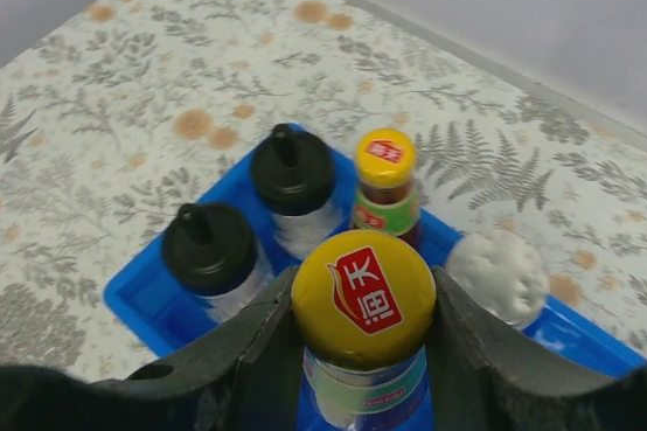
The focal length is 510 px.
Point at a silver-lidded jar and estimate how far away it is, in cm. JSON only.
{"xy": [500, 270], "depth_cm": 27.9}
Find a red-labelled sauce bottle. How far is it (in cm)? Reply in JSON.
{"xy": [363, 292], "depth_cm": 11.2}
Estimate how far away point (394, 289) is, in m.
0.113
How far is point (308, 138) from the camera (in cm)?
37.4
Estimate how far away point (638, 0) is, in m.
0.426
